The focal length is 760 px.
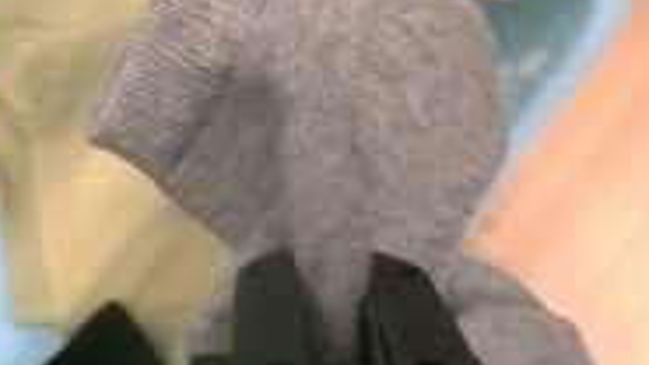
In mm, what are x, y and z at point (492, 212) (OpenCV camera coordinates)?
(56, 11, 264)

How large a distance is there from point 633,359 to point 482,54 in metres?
0.180

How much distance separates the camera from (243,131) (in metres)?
0.127

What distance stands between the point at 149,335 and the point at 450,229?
0.118 metres

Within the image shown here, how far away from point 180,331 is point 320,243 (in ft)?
0.405

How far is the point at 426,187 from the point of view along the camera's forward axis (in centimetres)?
13.4

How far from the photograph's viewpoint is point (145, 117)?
0.119 meters

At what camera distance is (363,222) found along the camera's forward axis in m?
0.118

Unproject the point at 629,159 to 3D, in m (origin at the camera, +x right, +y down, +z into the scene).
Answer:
(0.105, -0.007, 0.279)

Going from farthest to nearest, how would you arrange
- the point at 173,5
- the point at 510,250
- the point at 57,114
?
the point at 510,250 > the point at 57,114 > the point at 173,5

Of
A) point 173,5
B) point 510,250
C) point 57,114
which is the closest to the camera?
point 173,5

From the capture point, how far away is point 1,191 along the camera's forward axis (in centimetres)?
21.3

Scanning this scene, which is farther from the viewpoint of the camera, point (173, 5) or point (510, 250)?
point (510, 250)

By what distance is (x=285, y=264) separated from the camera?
0.110 metres

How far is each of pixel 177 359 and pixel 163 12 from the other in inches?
5.19

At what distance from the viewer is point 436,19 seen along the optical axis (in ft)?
0.455

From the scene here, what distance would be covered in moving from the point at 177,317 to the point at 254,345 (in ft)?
0.477

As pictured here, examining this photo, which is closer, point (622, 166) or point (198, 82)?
point (198, 82)

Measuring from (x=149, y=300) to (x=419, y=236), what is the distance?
117 mm

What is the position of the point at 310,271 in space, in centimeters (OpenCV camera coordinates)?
(-0.2, 1.3, 10.8)

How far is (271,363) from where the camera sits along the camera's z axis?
8.0 centimetres

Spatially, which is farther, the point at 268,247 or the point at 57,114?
the point at 57,114

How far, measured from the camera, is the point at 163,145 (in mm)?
124
